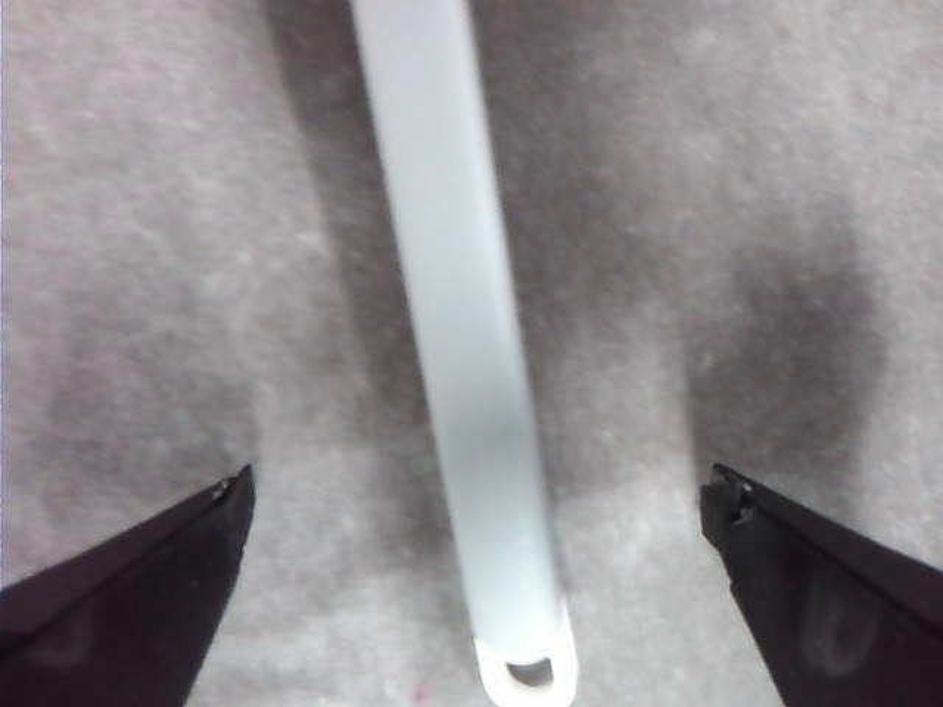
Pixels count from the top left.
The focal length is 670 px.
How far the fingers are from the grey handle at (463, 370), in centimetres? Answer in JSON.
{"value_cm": 3}

